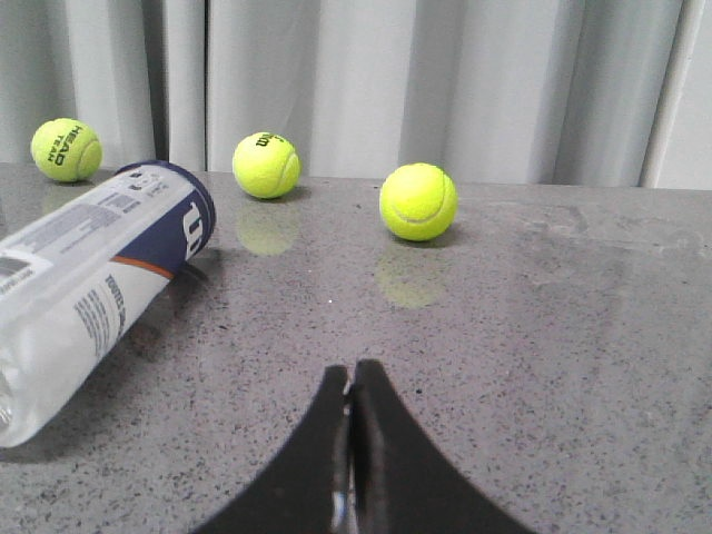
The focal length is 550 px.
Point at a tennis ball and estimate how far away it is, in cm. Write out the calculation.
Location: (418, 195)
Edges: (418, 162), (418, 240)
Apparent span = 240 − 162 = 78 px
Real span ≈ 6.6 cm
Distance = focal length × real span / apparent span = 550 × 6.6 / 78 = 46.5 cm
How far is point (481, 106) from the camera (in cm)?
64.8
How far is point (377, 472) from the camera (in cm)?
7.5
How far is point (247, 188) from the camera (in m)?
0.554
